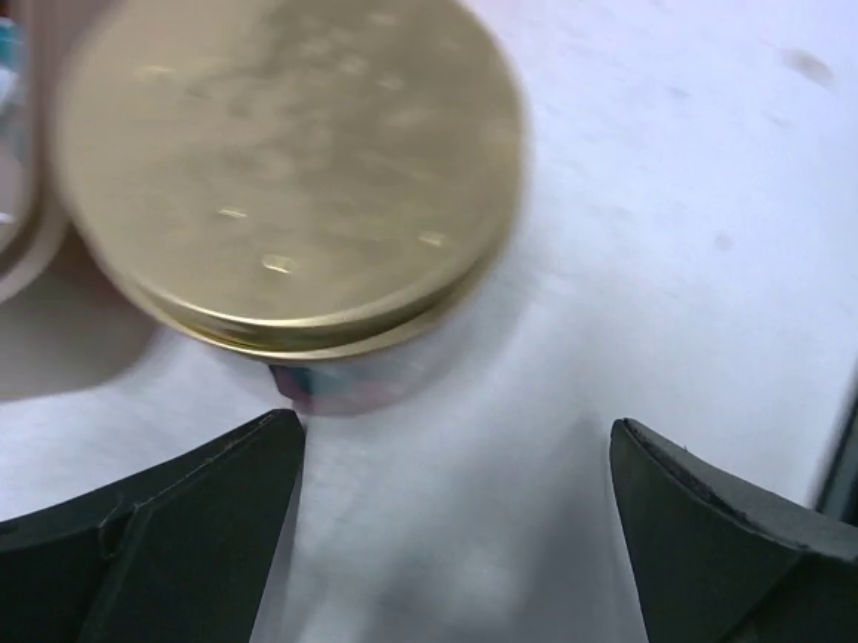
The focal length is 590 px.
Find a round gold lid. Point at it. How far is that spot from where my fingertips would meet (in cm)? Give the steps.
Where the fingertips would meet: pixel (451, 429), depth ≈ 14.9 cm
Round gold lid: pixel (294, 169), depth ≈ 9.9 cm
Ahead = object depth − fingertip depth = 9.9 − 14.9 = -5.0 cm
Right of the fingertips ≈ -2.5 cm
Down from the fingertips ≈ -5.0 cm
Distance = √(ahead² + right² + down²) = √((-5.0)² + (-2.5)² + (-5.0)²) = 7.5 cm
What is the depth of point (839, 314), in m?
0.187
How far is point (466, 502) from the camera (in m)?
0.154
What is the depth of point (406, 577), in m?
0.147
